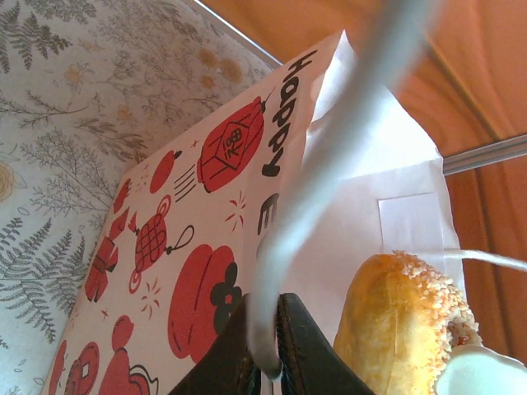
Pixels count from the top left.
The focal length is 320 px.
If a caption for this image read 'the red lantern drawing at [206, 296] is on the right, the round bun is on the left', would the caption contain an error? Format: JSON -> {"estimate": "yes"}
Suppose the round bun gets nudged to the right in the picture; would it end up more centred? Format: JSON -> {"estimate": "no"}
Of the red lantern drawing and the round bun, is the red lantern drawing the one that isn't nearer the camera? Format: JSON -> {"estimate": "yes"}
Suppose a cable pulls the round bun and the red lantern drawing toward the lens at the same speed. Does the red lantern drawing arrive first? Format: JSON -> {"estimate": "no"}
